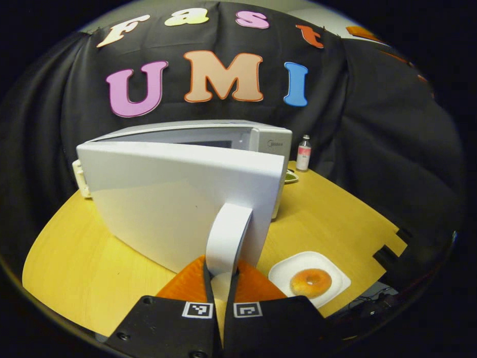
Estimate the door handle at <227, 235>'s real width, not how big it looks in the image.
About 0.022 meters
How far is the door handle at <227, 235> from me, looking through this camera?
About 0.099 meters
